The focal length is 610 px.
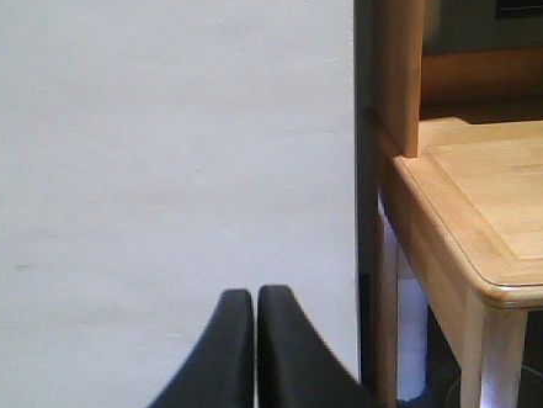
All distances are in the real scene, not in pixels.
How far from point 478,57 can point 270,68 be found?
397 millimetres

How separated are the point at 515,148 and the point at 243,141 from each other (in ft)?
1.126

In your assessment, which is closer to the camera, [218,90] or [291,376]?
[291,376]

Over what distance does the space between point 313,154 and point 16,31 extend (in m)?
0.380

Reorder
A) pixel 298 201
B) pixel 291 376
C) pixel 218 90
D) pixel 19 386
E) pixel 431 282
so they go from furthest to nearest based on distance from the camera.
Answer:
pixel 19 386
pixel 298 201
pixel 218 90
pixel 431 282
pixel 291 376

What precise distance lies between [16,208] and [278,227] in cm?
34.1

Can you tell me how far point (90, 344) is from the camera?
0.871 metres

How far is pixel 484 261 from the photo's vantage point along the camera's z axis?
1.793ft

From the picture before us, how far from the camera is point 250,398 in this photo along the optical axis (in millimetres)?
90

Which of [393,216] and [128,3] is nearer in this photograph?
[128,3]

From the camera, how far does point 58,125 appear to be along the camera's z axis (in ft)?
2.422

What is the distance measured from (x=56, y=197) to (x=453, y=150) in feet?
1.681

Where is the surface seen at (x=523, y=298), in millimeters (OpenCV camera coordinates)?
(204, 76, 510)

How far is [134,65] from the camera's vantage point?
28.10 inches

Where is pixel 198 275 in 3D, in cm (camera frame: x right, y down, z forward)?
(-9.9, 9.7, 83.5)

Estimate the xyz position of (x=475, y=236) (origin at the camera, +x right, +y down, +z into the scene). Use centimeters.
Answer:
(19.3, 3.0, 58.8)

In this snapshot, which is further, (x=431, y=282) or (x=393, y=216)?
(x=393, y=216)

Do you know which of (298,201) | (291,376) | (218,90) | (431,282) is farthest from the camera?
(298,201)

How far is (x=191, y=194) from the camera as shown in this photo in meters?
0.786

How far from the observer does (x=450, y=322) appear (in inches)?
24.33

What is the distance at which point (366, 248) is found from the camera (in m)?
0.972

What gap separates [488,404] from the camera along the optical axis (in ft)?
1.898

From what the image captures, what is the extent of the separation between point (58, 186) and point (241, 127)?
0.810 ft
